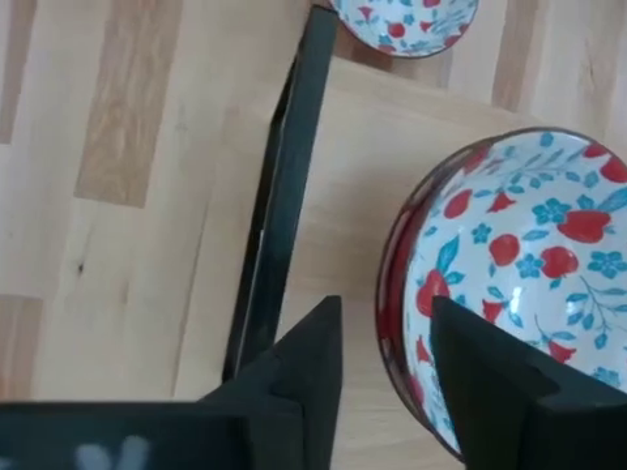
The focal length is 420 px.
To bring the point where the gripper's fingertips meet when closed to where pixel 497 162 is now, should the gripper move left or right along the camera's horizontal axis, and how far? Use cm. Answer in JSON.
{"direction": "right", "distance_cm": 4.9}

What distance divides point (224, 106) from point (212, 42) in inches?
1.90

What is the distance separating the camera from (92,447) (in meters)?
0.038

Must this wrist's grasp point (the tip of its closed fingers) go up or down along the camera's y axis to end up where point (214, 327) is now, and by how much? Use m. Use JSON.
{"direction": "down", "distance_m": 0.051}

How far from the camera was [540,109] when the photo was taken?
378mm

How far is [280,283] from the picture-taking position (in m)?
0.159

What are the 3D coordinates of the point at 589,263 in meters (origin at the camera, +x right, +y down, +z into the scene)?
(0.116, 0.012, 0.168)

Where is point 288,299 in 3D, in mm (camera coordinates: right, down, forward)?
(-11, 29, 194)

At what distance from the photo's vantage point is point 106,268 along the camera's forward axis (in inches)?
12.33

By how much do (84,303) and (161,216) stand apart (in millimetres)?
81

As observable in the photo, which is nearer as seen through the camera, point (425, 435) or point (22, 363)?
point (425, 435)

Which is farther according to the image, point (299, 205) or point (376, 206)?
point (376, 206)

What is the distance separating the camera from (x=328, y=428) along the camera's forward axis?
0.256ft

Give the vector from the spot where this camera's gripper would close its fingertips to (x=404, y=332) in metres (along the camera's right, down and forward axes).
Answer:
(0.011, 0.013, 0.028)

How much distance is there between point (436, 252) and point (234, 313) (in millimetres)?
203

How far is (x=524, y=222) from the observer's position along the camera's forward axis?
0.171 meters

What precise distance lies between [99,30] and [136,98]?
0.171ft

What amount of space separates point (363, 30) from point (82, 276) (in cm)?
27.7

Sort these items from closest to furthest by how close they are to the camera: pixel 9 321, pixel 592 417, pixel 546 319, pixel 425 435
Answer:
pixel 592 417 → pixel 546 319 → pixel 425 435 → pixel 9 321

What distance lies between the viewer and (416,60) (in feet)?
1.162

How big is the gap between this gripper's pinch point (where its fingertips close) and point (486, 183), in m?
0.082

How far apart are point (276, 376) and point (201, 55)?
1.022 feet

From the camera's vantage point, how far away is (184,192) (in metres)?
0.323

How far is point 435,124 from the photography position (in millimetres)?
207

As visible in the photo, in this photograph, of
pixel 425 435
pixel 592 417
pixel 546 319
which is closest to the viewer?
pixel 592 417

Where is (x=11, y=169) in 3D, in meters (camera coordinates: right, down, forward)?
(-0.205, -0.045, 0.301)

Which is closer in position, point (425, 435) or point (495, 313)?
point (495, 313)
